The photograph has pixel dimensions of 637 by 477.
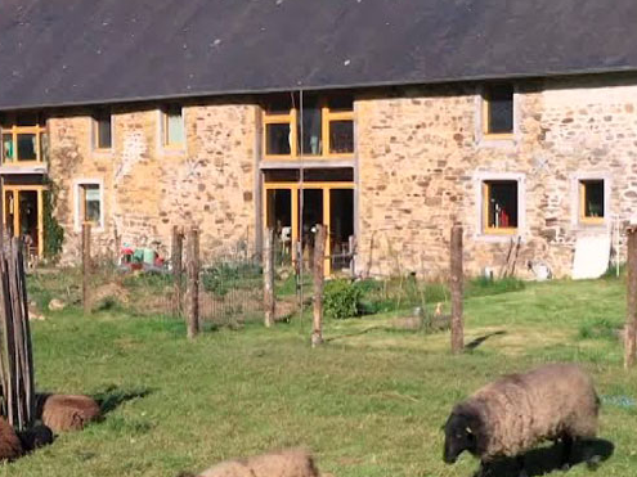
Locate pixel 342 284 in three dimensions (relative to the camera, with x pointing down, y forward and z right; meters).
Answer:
(0.69, 17.66, 0.37)

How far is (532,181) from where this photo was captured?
21.5 metres

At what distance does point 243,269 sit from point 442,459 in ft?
50.2

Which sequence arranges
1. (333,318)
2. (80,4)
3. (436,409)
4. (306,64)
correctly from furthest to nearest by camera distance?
1. (80,4)
2. (306,64)
3. (333,318)
4. (436,409)

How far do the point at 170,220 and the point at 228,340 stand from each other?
12265 millimetres

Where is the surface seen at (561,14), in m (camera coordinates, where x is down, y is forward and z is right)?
(-4.28, 22.06, 4.64)

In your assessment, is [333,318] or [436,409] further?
[333,318]

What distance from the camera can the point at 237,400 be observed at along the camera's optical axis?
10.9 metres

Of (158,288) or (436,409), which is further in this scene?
(158,288)

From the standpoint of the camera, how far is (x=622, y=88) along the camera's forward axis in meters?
20.3

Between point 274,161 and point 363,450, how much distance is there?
668 inches

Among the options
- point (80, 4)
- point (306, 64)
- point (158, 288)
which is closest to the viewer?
point (158, 288)

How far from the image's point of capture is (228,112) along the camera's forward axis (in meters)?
25.8

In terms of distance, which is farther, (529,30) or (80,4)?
(80,4)

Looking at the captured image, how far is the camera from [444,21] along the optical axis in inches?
938

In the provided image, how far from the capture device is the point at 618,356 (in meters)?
12.5

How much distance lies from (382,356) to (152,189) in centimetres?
1489

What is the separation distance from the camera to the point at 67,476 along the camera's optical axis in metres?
8.40

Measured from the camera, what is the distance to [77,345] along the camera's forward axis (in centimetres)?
1502

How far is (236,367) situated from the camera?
12850mm

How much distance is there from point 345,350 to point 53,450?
5.20 meters

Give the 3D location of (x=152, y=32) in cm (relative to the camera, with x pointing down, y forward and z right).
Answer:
(-503, 2916, -401)

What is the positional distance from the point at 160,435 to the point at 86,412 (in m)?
0.84
